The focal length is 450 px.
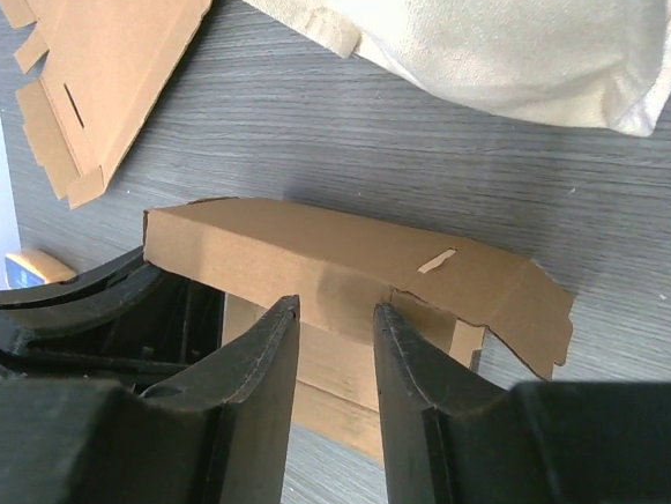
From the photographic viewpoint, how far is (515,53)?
135 millimetres

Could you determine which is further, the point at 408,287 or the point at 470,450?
the point at 408,287

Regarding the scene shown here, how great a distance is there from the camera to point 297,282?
164 mm

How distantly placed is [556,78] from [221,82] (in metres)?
0.217

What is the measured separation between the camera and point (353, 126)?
0.789 feet

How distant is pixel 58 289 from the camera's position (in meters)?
0.194

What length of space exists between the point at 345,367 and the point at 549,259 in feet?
0.435

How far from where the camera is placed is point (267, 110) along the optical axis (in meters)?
0.275

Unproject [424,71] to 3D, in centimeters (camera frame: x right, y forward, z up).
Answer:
(3.1, 15.9, 6.4)

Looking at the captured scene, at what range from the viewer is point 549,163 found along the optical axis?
186 mm

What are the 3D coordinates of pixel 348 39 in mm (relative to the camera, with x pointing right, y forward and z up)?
(6, 211, 99)

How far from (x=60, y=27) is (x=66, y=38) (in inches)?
0.51

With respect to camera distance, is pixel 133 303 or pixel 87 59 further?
pixel 87 59

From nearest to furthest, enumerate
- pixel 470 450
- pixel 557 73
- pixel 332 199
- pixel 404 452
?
pixel 470 450, pixel 404 452, pixel 557 73, pixel 332 199

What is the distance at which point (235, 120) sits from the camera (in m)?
0.293

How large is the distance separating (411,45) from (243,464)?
0.430ft

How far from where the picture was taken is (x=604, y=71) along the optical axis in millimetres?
129

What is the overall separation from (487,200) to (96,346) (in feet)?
0.580

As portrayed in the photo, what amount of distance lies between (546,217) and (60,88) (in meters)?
0.433

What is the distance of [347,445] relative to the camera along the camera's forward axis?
0.273 meters

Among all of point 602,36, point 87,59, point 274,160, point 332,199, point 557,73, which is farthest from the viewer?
point 87,59

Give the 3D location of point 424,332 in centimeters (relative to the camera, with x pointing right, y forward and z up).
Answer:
(2.7, 13.7, -2.4)

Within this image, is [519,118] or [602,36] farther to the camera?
[519,118]
